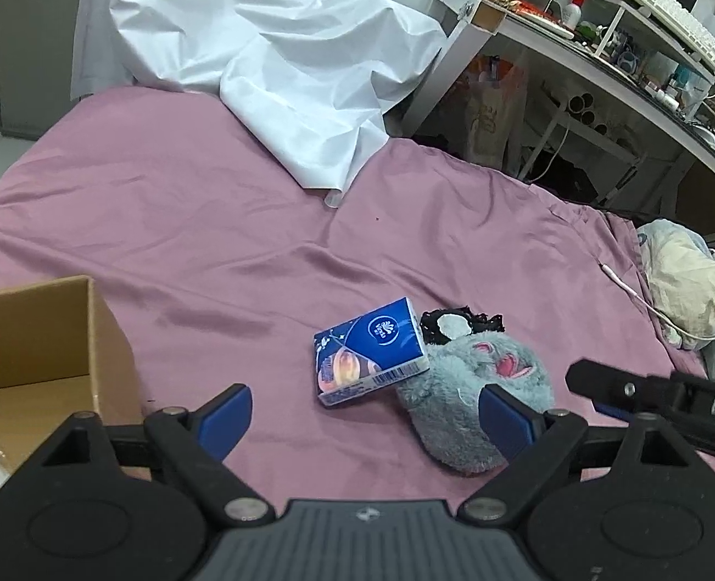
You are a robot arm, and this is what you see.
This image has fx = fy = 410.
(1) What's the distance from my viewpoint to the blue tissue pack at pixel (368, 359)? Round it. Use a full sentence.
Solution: The blue tissue pack at pixel (368, 359) sits 25 cm from the camera.
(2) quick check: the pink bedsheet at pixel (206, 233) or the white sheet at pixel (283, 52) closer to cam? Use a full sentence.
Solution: Of the pink bedsheet at pixel (206, 233) and the white sheet at pixel (283, 52), the one in front from the camera's view is the pink bedsheet.
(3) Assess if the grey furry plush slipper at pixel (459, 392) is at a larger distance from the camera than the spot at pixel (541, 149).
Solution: no
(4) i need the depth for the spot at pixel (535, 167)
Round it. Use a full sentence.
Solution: From where the picture was taken, the spot at pixel (535, 167) is about 91 cm away.
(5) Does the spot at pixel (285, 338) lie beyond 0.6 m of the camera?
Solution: no
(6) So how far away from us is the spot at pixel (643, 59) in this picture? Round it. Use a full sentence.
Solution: In this image, the depth of the spot at pixel (643, 59) is roughly 74 cm.
